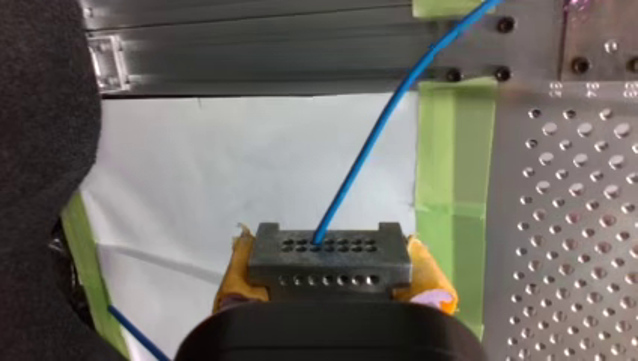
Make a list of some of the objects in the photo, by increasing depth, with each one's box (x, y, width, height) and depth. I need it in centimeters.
- green tape: [415, 80, 82, 257]; 31.0 cm
- perforated metal plate: [485, 83, 153, 276]; 32.1 cm
- white paper sheet: [81, 93, 337, 263]; 44.8 cm
- green tape: [62, 193, 67, 165]; 52.2 cm

